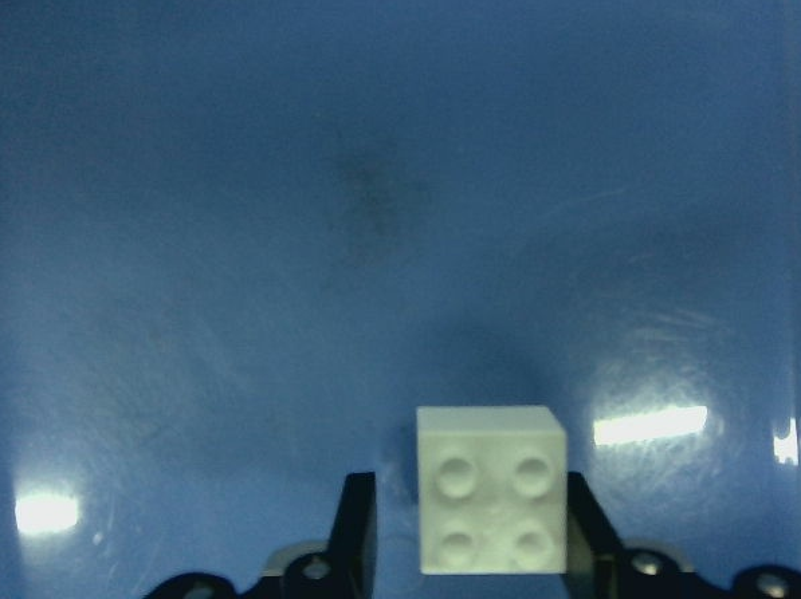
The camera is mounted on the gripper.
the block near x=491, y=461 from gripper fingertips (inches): 1.2
